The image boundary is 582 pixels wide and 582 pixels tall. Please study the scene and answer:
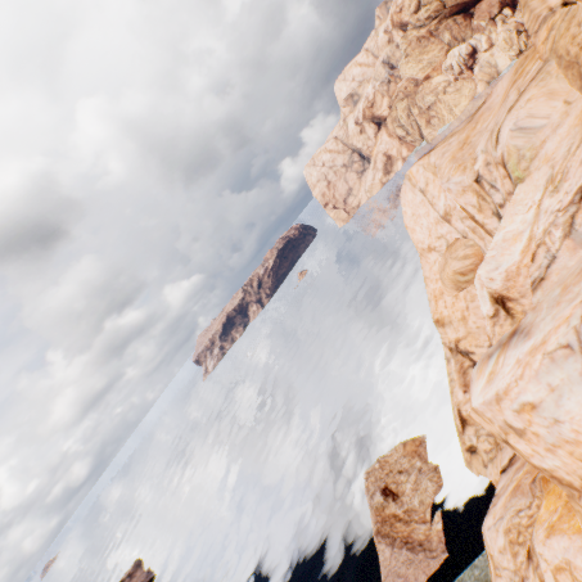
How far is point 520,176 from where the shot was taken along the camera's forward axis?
53.9ft

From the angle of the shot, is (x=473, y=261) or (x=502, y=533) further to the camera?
(x=473, y=261)

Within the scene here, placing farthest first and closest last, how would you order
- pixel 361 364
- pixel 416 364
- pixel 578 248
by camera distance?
pixel 361 364 → pixel 416 364 → pixel 578 248

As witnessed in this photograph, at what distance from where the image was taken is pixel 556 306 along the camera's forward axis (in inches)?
315

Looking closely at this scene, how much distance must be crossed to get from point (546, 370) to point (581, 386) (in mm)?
795

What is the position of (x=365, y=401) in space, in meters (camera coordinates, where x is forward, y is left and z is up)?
(58.59, -10.77, -15.07)

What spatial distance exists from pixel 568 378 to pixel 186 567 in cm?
8875

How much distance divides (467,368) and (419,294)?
29.6 metres

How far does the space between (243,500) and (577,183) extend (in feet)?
250

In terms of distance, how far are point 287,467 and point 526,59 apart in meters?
63.8

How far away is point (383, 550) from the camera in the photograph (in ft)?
119

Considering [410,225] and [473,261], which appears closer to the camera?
[473,261]

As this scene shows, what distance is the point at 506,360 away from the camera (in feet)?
29.1

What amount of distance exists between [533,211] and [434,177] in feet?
49.6

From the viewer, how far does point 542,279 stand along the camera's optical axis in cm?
1297

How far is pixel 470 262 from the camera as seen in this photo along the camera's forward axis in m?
28.5

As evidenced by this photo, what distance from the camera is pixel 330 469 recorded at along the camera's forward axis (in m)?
55.7

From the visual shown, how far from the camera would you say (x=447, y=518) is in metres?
34.5

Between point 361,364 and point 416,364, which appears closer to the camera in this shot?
point 416,364

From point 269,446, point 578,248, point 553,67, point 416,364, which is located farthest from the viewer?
point 269,446

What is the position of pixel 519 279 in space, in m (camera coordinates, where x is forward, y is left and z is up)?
(14.35, -8.39, 0.45)

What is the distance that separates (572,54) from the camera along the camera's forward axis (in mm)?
13818

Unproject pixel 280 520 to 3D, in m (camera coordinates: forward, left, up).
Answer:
(59.27, 0.88, -30.43)
